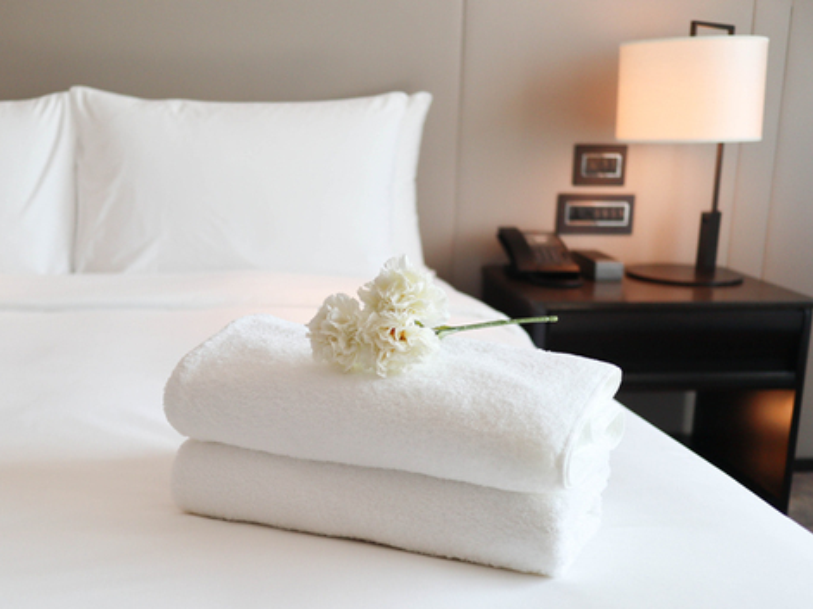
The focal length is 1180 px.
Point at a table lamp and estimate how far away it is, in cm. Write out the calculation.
Location: (693, 114)
Endpoints: (689, 283), (696, 21)
Apparent size = √((696 - 689)² + (283 - 21)²) = 262 px
Real size ≈ 54.0 cm
Distance = focal length × real size / apparent size = 1180 × 54.0 / 262 = 243.2 cm
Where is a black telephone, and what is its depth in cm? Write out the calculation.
Location: (539, 257)
Endpoints: (497, 232), (582, 283)
Apparent size = √((582 - 497)² + (283 - 232)²) = 99 px
Real size ≈ 21.7 cm
Distance = focal length × real size / apparent size = 1180 × 21.7 / 99 = 258.6 cm
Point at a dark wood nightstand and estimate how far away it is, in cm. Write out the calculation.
Location: (691, 356)
Endpoints: (487, 266), (798, 411)
Apparent size = √((798 - 487)² + (411 - 266)²) = 343 px
Real size ≈ 71.3 cm
Distance = focal length × real size / apparent size = 1180 × 71.3 / 343 = 245.3 cm
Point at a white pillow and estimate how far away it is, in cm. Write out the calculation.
Location: (245, 183)
Endpoints: (80, 187), (415, 176)
Apparent size = √((415 - 80)² + (187 - 176)²) = 335 px
Real size ≈ 69.1 cm
Distance = focal length × real size / apparent size = 1180 × 69.1 / 335 = 243.4 cm
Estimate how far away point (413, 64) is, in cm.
269.0
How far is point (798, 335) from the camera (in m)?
2.46
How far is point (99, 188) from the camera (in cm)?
248.6
